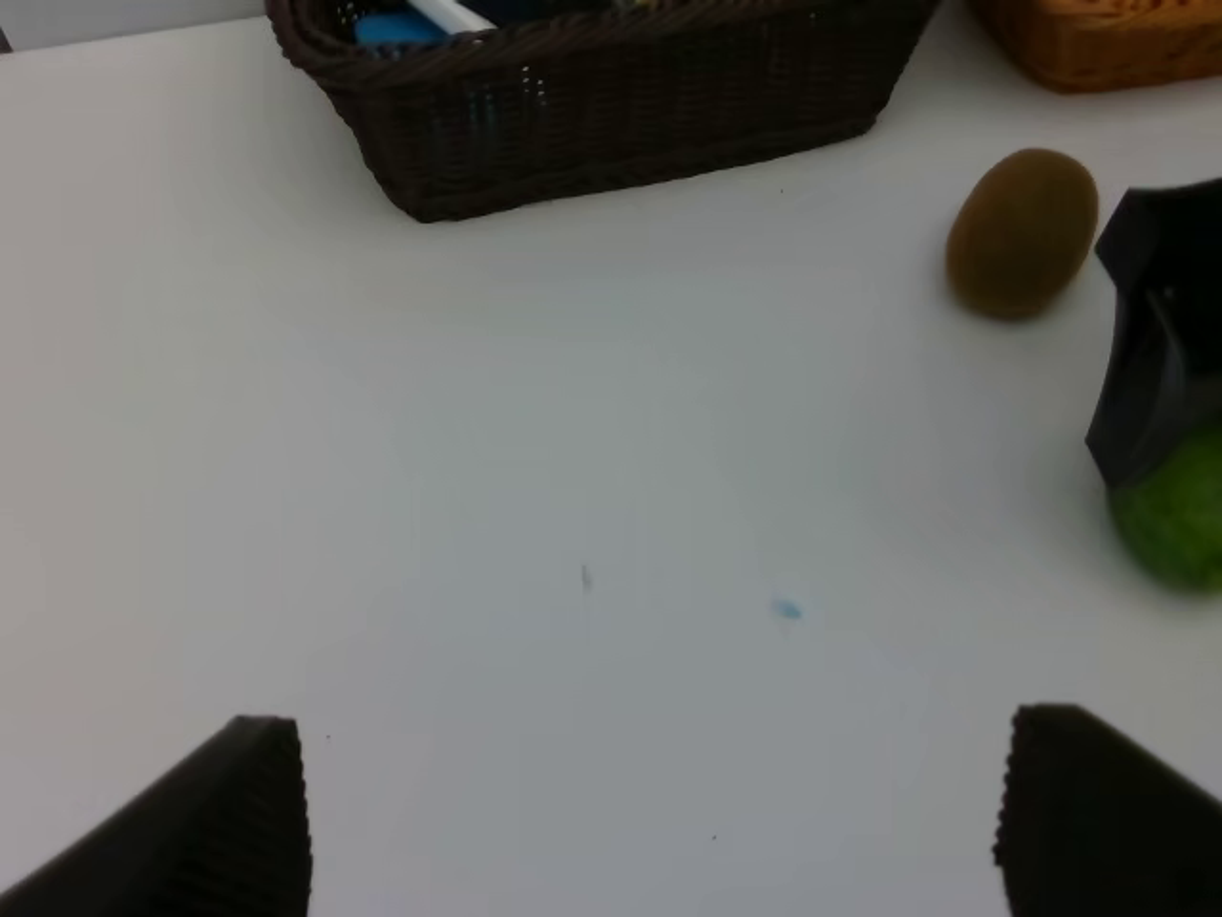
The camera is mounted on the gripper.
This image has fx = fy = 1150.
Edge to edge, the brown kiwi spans 0.054 metres.
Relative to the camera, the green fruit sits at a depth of 0.382 metres.
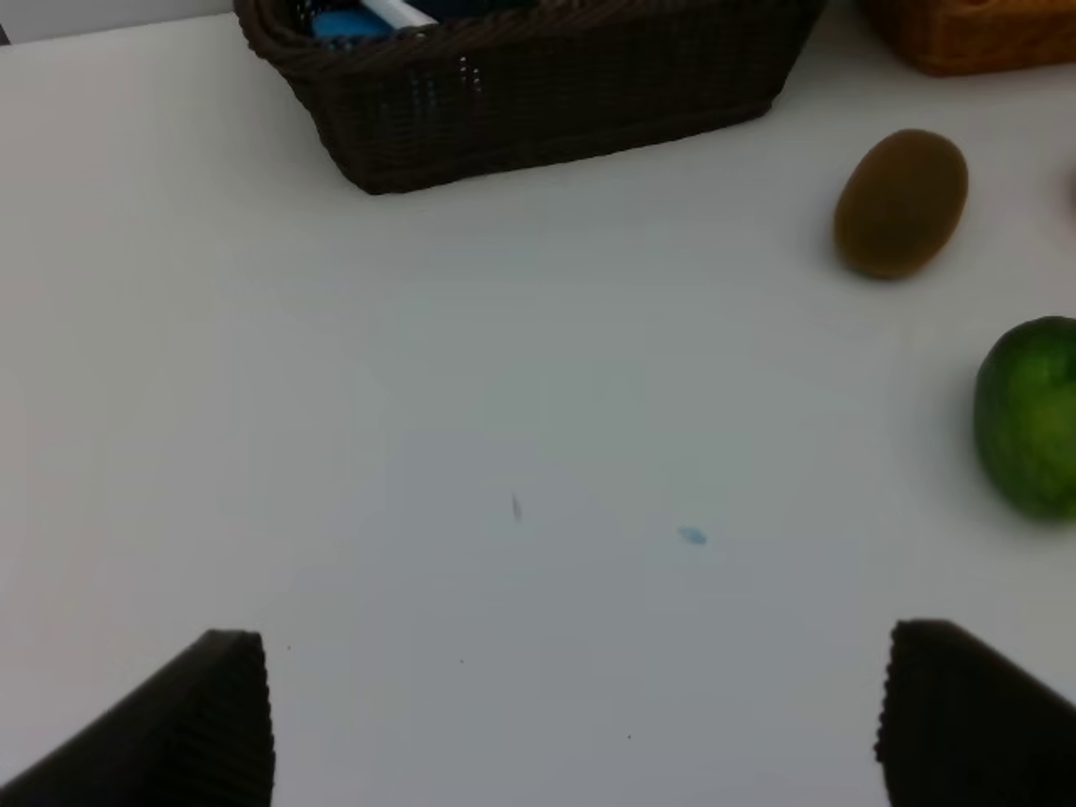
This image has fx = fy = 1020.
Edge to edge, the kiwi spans 0.054 metres.
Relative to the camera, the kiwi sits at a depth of 0.464 metres.
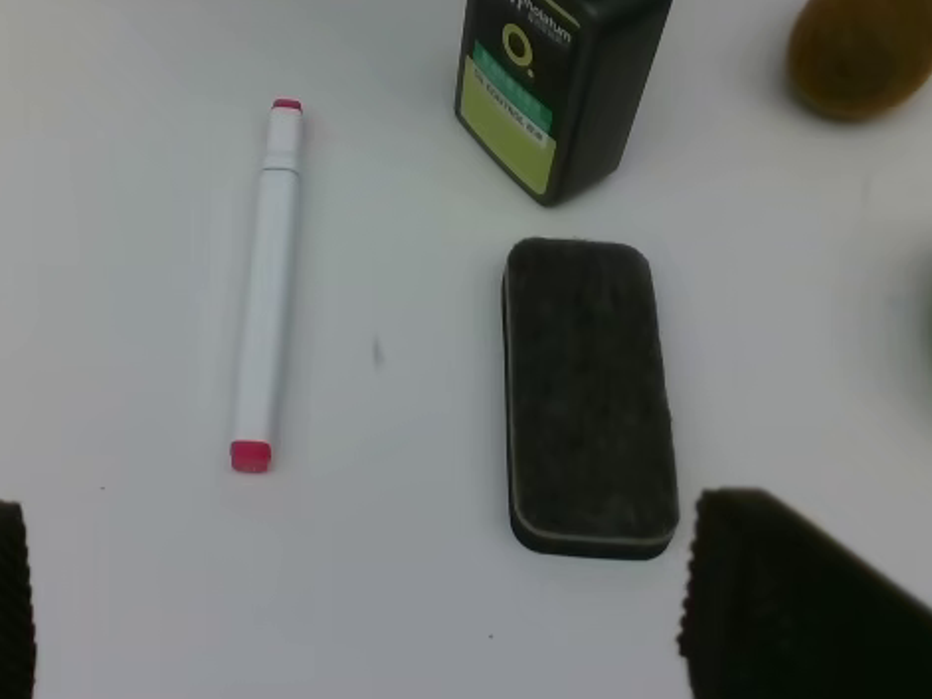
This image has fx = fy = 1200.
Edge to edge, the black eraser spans 0.051 metres.
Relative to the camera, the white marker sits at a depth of 0.421 metres.
